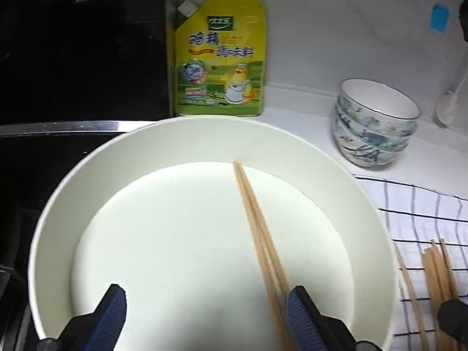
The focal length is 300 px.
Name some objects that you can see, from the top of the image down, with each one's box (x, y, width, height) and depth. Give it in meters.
1. patterned ceramic bowl: [337, 79, 84, 66]; 0.355 m
2. patterned ceramic bowl: [333, 115, 68, 53]; 0.341 m

